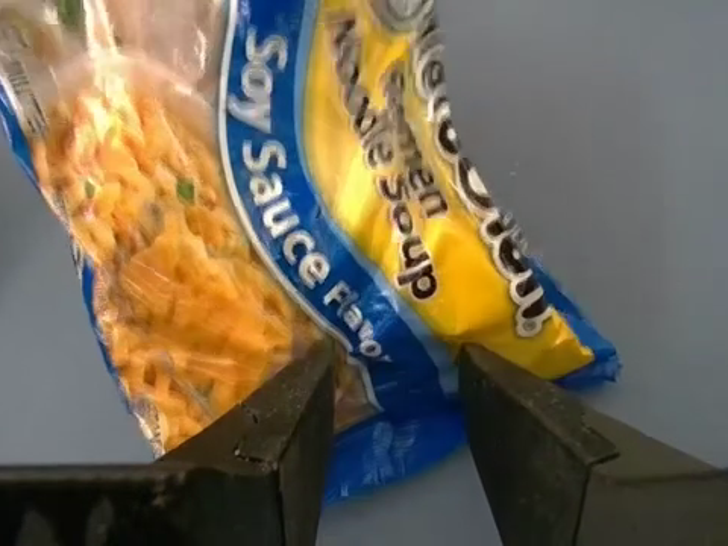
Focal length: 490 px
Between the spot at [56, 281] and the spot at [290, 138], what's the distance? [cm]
about 9.3 centimeters
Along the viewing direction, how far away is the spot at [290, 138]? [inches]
about 3.9 inches
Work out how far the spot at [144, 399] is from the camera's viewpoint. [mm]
about 97 millimeters
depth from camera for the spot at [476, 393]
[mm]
about 92 millimeters
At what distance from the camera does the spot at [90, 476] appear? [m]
about 0.035 meters
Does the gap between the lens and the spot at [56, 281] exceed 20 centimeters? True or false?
false
